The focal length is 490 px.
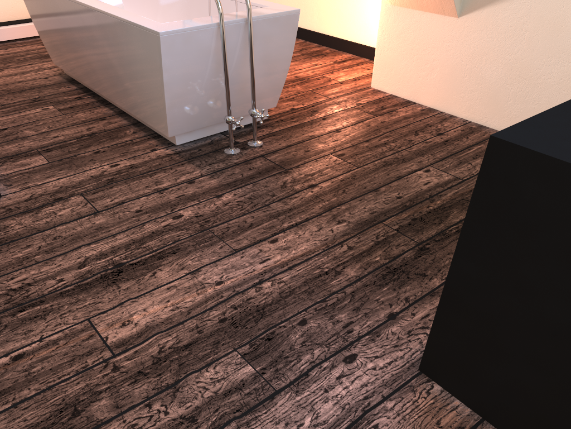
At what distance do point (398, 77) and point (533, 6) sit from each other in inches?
38.2

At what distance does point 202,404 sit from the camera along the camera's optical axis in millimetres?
1404

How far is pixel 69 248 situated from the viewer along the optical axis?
78.0 inches

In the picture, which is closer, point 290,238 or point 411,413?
point 411,413

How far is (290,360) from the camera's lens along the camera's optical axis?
1.53 m

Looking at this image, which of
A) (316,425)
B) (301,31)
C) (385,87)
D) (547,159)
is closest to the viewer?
(547,159)

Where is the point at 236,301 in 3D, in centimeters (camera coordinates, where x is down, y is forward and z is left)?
(24, 173, 17)

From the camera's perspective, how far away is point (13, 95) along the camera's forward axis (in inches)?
135

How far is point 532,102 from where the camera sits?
271 centimetres

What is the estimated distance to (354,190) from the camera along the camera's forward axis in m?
2.36

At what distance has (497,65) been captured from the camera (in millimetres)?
2786

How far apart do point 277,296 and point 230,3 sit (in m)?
1.92

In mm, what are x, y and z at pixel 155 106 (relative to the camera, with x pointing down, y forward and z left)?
(-655, 2547, 668)

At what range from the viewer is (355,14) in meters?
4.13

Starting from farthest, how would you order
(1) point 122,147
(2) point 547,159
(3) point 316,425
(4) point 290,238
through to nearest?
1. (1) point 122,147
2. (4) point 290,238
3. (3) point 316,425
4. (2) point 547,159

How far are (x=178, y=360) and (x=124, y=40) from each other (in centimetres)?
172

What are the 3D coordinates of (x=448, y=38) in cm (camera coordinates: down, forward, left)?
(-117, 296, -97)

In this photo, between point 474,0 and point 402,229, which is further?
point 474,0

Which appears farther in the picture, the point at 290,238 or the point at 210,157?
the point at 210,157

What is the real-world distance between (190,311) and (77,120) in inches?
76.2

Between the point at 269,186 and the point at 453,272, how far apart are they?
1323 mm

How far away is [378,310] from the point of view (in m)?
1.70

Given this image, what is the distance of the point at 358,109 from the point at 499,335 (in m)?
2.29
